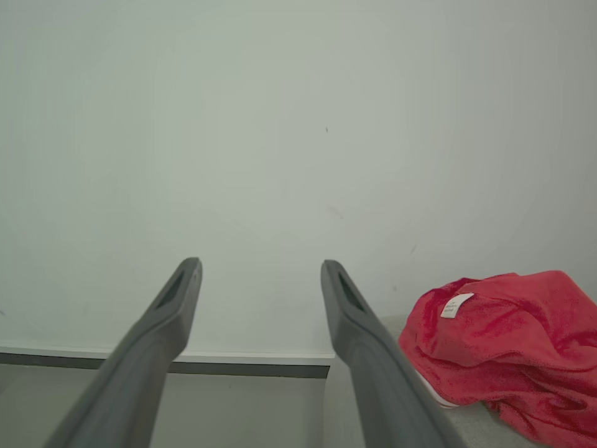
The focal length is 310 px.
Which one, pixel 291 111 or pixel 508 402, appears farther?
pixel 291 111

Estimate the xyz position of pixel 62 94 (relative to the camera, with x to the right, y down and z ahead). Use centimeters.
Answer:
(-46.8, -26.1, 56.4)

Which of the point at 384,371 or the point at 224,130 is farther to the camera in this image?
the point at 224,130

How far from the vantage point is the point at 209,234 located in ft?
2.132

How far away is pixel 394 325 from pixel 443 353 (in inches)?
5.32

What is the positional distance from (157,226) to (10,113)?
381 millimetres

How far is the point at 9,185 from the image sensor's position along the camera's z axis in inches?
24.27

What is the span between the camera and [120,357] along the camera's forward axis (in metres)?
0.063

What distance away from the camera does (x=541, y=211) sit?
0.630m

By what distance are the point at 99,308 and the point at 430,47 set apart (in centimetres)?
90.6

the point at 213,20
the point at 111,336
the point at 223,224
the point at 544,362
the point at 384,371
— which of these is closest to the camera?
the point at 384,371

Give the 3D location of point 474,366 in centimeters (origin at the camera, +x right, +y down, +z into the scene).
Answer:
(15.5, 12.5, 27.0)

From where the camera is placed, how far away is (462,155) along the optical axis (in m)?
0.602

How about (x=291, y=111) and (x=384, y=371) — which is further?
(x=291, y=111)

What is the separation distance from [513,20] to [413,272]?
0.471 metres

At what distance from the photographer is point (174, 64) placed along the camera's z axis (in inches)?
21.77

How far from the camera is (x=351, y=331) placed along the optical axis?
0.260ft

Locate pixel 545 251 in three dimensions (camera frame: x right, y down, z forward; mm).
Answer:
(503, 58, 656)

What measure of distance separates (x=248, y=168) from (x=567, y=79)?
1.900 ft

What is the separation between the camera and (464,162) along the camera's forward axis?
60.6 centimetres

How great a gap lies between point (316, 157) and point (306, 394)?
1.817ft

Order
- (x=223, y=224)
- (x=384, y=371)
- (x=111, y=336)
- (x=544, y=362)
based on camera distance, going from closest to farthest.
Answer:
(x=384, y=371)
(x=544, y=362)
(x=223, y=224)
(x=111, y=336)

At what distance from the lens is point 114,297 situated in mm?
699
